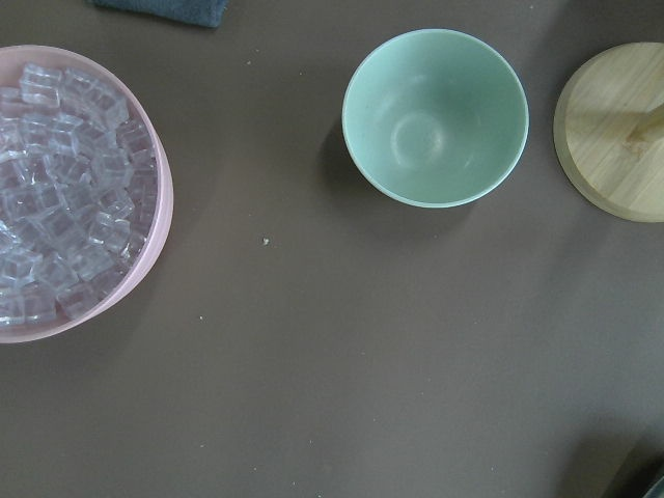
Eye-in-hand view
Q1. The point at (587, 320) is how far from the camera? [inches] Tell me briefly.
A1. Seen from the camera, the point at (587, 320) lies at a depth of 15.2 inches.

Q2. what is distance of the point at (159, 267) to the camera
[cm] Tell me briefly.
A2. The camera sees the point at (159, 267) at a depth of 40.4 centimetres.

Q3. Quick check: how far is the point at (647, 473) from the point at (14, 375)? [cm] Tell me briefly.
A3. A string stretched from the point at (647, 473) to the point at (14, 375) would measure 51.7 centimetres.

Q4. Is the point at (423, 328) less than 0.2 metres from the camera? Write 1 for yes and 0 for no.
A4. 0

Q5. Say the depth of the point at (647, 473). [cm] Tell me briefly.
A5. The point at (647, 473) has a depth from the camera of 37.2 centimetres.

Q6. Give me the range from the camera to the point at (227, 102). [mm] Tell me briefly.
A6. From where the picture was taken, the point at (227, 102) is about 416 millimetres away.

